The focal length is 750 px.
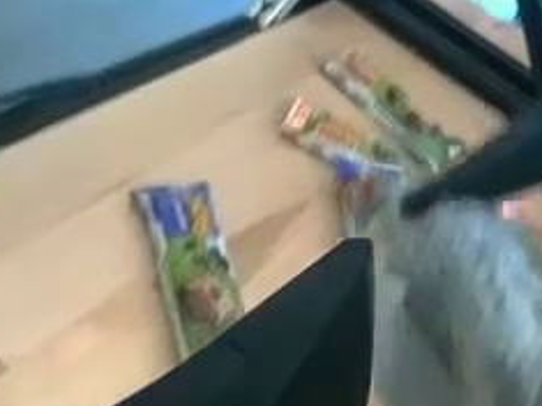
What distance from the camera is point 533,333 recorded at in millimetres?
104

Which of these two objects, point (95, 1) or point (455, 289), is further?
point (95, 1)

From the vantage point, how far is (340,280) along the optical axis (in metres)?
0.09

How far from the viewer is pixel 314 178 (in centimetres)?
46.8

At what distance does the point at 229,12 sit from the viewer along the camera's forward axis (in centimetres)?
57.1

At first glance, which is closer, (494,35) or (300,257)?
(300,257)

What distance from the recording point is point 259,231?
420 millimetres

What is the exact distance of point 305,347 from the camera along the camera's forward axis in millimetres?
75

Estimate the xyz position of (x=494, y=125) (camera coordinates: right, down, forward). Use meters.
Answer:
(0.184, -0.063, 0.595)

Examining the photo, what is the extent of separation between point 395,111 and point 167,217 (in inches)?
8.72

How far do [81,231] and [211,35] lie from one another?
0.21 metres

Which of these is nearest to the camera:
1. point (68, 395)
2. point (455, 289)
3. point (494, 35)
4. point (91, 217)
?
point (455, 289)

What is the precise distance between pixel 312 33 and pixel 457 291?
50.3 centimetres

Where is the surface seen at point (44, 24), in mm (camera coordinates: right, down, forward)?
(-504, -412, 1814)

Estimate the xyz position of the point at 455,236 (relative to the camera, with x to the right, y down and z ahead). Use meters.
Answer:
(0.031, 0.006, 0.124)

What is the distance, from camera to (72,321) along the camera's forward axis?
0.35 metres

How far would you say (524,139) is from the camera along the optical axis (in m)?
0.14

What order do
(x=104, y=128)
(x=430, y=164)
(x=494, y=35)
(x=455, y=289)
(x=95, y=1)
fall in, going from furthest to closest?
(x=95, y=1)
(x=494, y=35)
(x=430, y=164)
(x=104, y=128)
(x=455, y=289)

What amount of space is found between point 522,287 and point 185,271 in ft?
0.87

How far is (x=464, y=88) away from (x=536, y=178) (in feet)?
1.68

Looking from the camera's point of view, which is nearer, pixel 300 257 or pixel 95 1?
pixel 300 257

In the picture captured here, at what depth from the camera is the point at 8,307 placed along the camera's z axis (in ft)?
1.12

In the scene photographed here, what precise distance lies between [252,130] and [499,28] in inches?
12.41
